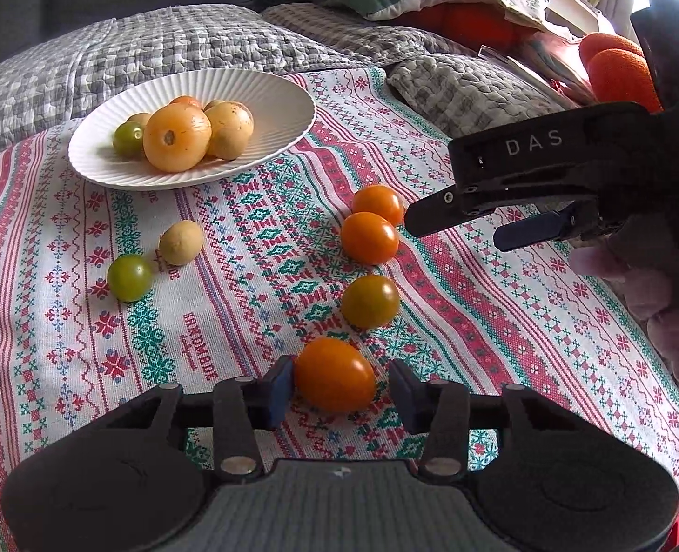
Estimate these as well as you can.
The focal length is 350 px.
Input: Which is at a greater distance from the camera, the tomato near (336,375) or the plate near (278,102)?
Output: It's the plate.
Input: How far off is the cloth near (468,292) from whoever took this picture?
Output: Roughly 8.5 in from the viewpoint.
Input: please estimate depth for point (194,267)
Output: Close to 7.8 in.
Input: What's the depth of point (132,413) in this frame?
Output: Maybe 3.0 in.
